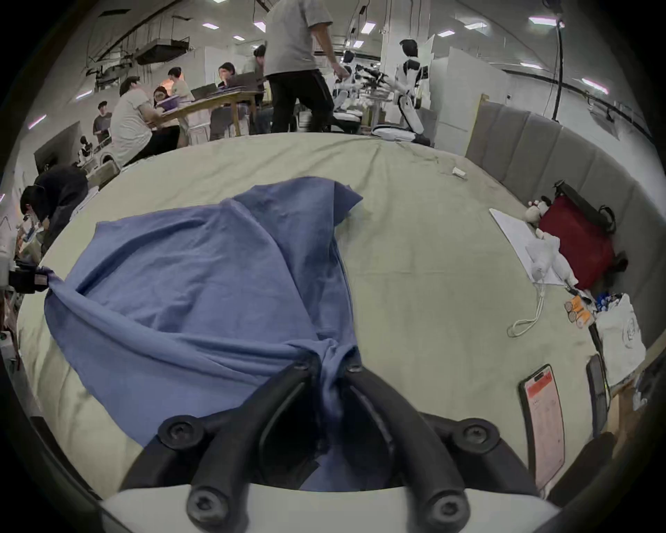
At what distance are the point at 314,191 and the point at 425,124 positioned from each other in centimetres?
333.1

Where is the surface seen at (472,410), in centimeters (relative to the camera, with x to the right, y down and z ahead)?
(12.7, 13.1, 11.7)

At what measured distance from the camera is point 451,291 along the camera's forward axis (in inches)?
8.13

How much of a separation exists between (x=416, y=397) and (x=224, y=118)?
2.624 meters

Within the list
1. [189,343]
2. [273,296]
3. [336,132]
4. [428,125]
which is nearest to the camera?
[189,343]

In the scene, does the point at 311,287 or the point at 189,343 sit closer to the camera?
the point at 189,343

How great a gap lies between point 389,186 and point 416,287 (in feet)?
0.829

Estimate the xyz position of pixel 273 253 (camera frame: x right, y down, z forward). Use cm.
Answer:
(-6.2, -1.4, 19.9)

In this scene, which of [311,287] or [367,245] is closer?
[311,287]

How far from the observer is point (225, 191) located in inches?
12.98

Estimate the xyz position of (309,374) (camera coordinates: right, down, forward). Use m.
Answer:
(-0.011, 0.050, 0.083)

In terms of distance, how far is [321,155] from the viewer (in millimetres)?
483

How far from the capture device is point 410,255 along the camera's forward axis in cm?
24.2

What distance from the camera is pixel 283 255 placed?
7.85 inches

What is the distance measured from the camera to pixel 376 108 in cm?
289.8

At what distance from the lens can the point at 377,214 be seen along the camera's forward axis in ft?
0.977

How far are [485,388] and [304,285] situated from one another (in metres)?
0.210

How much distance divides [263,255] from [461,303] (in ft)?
0.751

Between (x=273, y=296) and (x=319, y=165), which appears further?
(x=319, y=165)

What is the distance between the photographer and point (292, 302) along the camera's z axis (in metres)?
0.171

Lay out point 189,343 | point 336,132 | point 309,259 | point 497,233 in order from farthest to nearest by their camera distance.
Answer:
point 336,132 → point 497,233 → point 309,259 → point 189,343

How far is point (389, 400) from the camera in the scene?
64 millimetres

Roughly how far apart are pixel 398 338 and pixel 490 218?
0.381 metres
